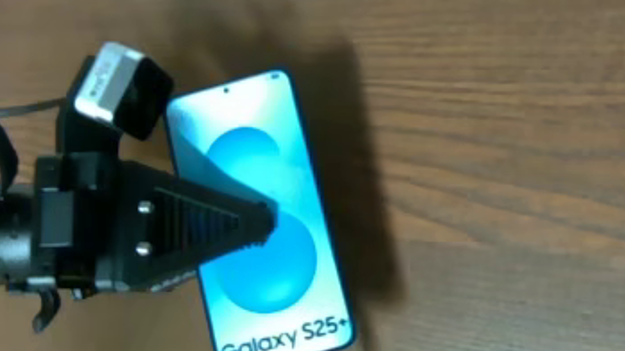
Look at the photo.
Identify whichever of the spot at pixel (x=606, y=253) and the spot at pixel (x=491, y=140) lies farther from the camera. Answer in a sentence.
Of the pair the spot at pixel (x=606, y=253) and the spot at pixel (x=491, y=140), the one farther out is the spot at pixel (x=491, y=140).
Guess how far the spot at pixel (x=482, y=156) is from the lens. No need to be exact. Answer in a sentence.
From the viewpoint of this photo, the spot at pixel (x=482, y=156) is 31 cm away.
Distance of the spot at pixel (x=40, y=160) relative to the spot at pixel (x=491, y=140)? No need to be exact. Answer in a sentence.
The 3D distance between the spot at pixel (x=491, y=140) and the spot at pixel (x=40, y=160) comes to 22 cm.
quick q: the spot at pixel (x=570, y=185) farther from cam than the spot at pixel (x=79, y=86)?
No
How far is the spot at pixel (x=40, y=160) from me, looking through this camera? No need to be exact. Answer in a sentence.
From the lens, the spot at pixel (x=40, y=160) is about 30 cm away.
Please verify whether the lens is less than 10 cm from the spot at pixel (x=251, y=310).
No
